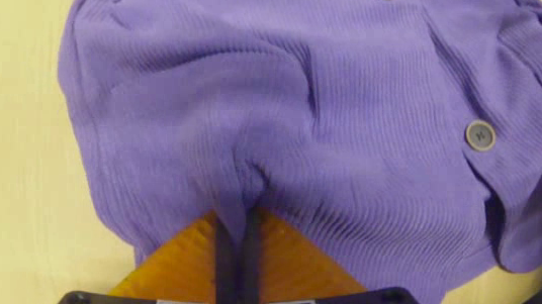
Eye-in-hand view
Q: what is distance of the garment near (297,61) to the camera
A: 16.3 cm, roughly.
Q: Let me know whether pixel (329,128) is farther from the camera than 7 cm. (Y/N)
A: Y
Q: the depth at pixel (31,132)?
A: 16.2 cm, roughly.
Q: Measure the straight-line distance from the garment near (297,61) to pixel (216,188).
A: Around 8.5 cm, point to point.
